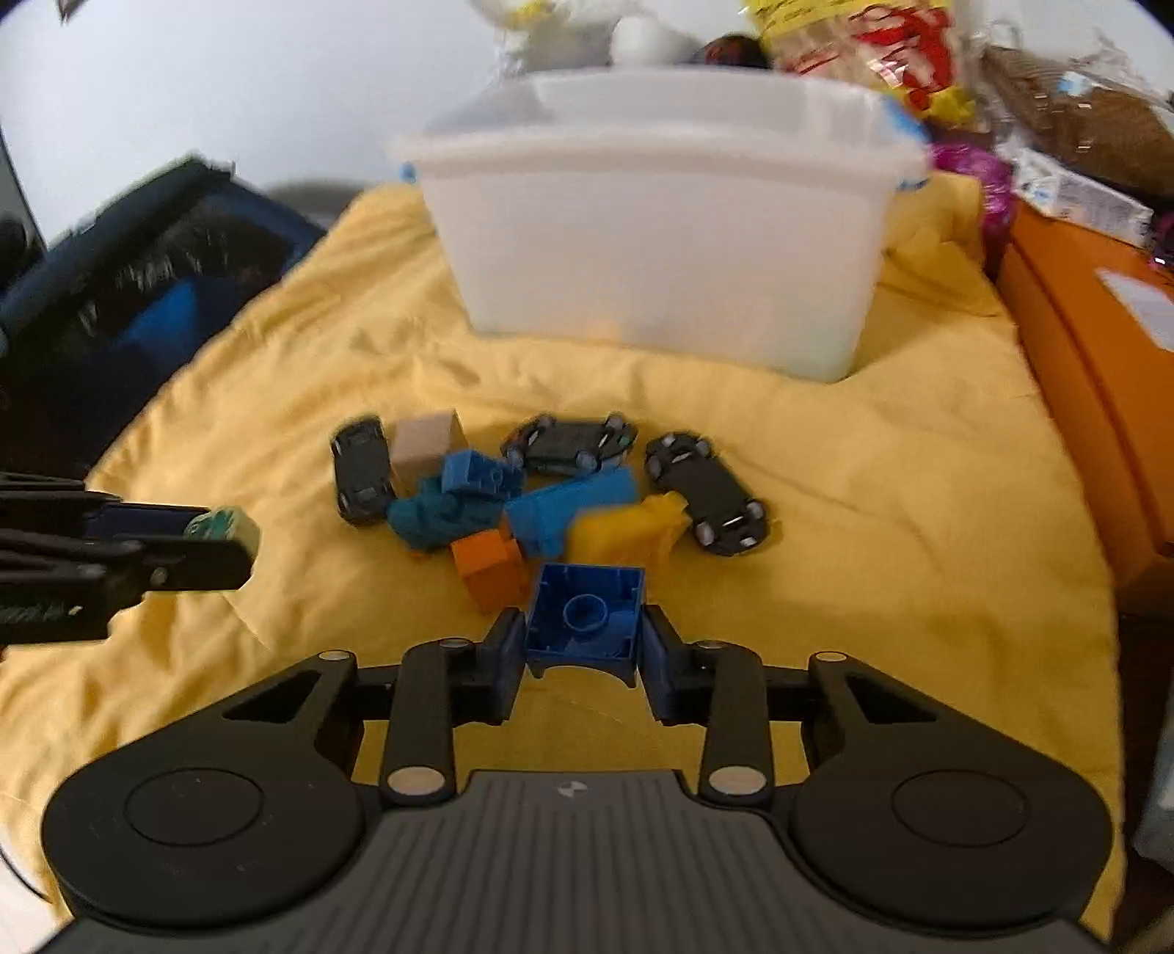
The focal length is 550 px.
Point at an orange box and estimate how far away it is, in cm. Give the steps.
Pixel: (491, 564)
Edges: (463, 582), (524, 561)
Apparent span = sqrt((524 - 463)^2 + (582 - 561)^2) = 65 px
Physical span: about 2.4 cm
Distance = focal length * physical span / apparent span = 550 * 2.4 / 65 = 20.3 cm
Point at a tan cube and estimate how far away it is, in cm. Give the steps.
Pixel: (422, 442)
Edges: (391, 461), (467, 444)
Apparent span = sqrt((467 - 391)^2 + (461 - 444)^2) = 78 px
Physical span: about 3.7 cm
Distance = focal length * physical span / apparent span = 550 * 3.7 / 78 = 26.1 cm
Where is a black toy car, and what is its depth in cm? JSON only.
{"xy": [731, 525], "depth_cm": 21.5}
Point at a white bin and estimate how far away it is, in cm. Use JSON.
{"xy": [698, 210], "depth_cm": 22.6}
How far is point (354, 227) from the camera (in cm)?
45.6
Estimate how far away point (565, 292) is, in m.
0.298
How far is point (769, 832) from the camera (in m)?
0.047
